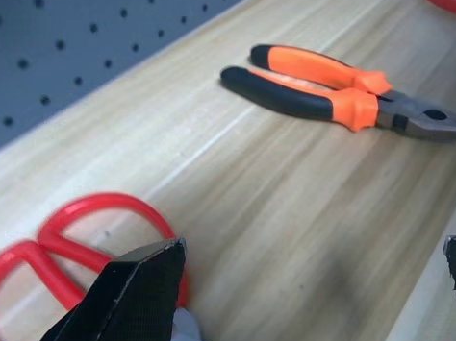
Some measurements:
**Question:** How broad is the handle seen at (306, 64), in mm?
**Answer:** 18 millimeters.

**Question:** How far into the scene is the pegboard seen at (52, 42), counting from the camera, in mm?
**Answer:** 221 millimeters.

